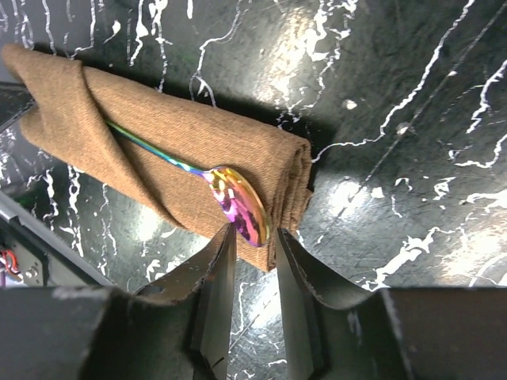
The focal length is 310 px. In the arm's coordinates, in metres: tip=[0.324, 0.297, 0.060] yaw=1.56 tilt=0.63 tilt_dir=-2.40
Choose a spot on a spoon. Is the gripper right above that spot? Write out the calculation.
Spoon: pixel (240, 202)
Where the gripper would land: (267, 218)
Gap right in the picture ~ -0.016 m
Gap up in the picture ~ 0.006 m
Picture right, in the arm's axes = (cos(yaw), sin(yaw)) = (cos(1.56), sin(1.56)) = (0.011, 1.000)
Picture up, in the arm's axes = (-sin(yaw), cos(yaw)) = (-1.000, 0.011)
Move = gap right * picture right + gap up * picture up = -0.016 * (0.011, 1.000) + 0.006 * (-1.000, 0.011) = (-0.006, -0.016) m
New position = tip + move = (0.324, 0.297) + (-0.006, -0.016) = (0.318, 0.281) m
Distance to move = sqrt((-0.006)**2 + (-0.016)**2) = 0.017 m
Lined up (within 0.02 m)? 0.017 < 0.02, so yes
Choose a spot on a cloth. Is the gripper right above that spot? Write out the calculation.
Cloth: pixel (74, 94)
Where the gripper would land: (267, 218)
Gap right in the picture ~ -0.141 m
Gap up in the picture ~ 0.056 m
Picture right, in the arm's axes = (cos(yaw), sin(yaw)) = (cos(1.56), sin(1.56)) = (0.011, 1.000)
Picture up, in the arm's axes = (-sin(yaw), cos(yaw)) = (-1.000, 0.011)
Move = gap right * picture right + gap up * picture up = -0.141 * (0.011, 1.000) + 0.056 * (-1.000, 0.011) = (-0.058, -0.140) m
New position = tip + move = (0.324, 0.297) + (-0.058, -0.140) = (0.266, 0.157) m
Distance to move = sqrt((-0.058)**2 + (-0.140)**2) = 0.152 m
Lined up (within 0.02 m)? 0.152 >= 0.02, so no
